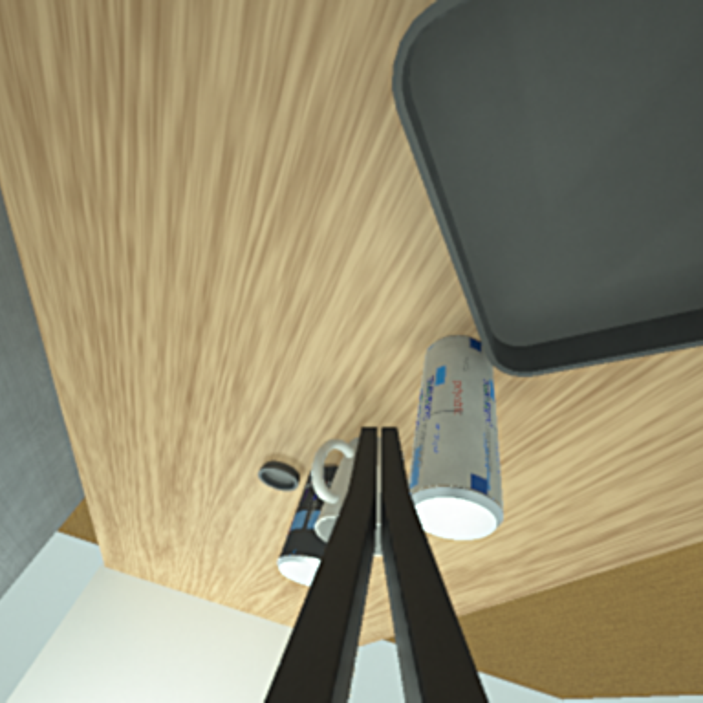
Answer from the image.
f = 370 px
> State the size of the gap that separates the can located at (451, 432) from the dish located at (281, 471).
245 millimetres
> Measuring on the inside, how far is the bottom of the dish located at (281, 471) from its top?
9 millimetres
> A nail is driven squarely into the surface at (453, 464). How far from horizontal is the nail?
0 degrees
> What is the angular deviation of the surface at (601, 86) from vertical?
90 degrees
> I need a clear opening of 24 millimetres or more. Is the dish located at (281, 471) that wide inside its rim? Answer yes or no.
yes
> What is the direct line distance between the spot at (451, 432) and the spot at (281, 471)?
304 millimetres
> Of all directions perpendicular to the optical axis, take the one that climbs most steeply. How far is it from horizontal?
43 degrees
